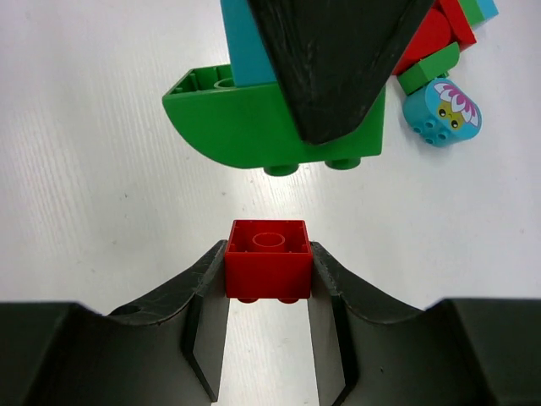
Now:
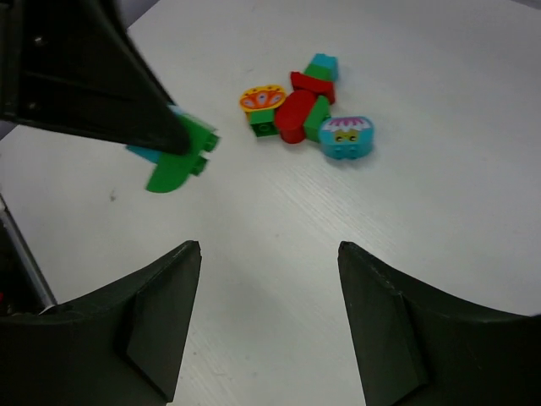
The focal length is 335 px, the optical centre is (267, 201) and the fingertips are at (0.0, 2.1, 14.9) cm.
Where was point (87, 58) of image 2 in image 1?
out of view
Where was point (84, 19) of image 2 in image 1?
out of view
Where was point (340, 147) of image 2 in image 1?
[434, 122]
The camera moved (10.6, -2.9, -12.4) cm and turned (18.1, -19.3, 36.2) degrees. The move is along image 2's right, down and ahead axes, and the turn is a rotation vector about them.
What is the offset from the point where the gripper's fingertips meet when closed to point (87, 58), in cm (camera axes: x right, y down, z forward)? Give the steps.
Same point in image 1: out of view, so can't triangulate
Estimated depth ≈ 15.7 cm
Right of the camera ≈ -8.6 cm
Down from the camera ≈ -6.8 cm
From the fingertips = (right, down, depth) - fingertips = (-8.6, -6.8, 15.7) - (0.0, 2.1, 14.9) = (-8.6, -8.9, 0.8) cm
Would the fingertips close on that exact spot? no
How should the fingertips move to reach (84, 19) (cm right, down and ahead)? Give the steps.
Same point in image 1: out of view, so can't triangulate
Estimated depth ≈ 15.2 cm
Right of the camera ≈ -8.5 cm
Down from the camera ≈ -8.4 cm
From the fingertips = (right, down, depth) - fingertips = (-8.5, -8.4, 15.2) - (0.0, 2.1, 14.9) = (-8.5, -10.5, 0.3) cm
Would the fingertips close on that exact spot? no
